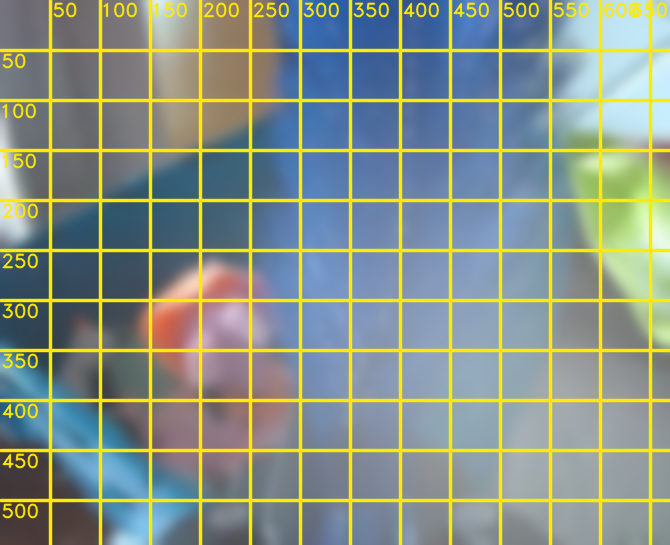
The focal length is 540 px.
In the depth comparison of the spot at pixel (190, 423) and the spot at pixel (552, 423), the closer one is the spot at pixel (190, 423).
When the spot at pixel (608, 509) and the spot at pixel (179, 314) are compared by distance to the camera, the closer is the spot at pixel (179, 314).
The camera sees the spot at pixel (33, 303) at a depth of 0.44m.
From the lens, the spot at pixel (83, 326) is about 0.47m away.
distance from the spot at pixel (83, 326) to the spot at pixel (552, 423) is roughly 0.52m
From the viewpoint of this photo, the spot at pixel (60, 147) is 1.33m away.
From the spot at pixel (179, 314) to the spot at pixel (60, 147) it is 1.21m.
